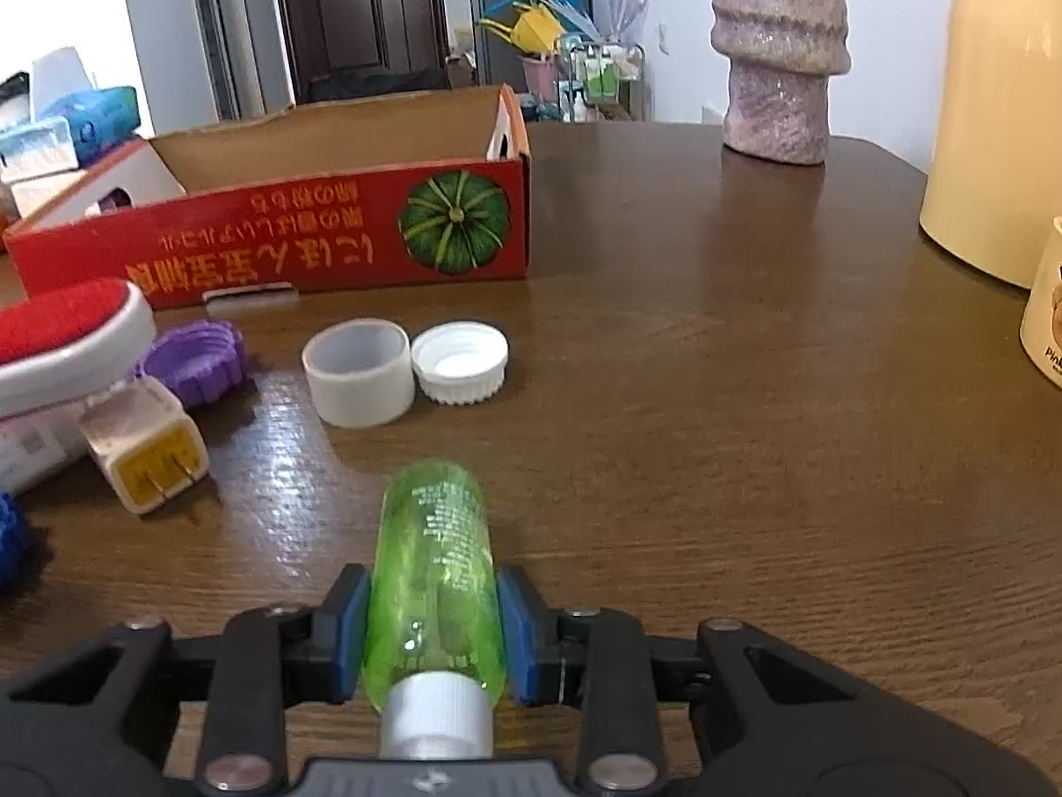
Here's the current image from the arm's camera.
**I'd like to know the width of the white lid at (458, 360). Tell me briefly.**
That'd be about 3.9 cm.

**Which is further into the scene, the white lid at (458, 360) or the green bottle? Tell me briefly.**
I'd go with the white lid.

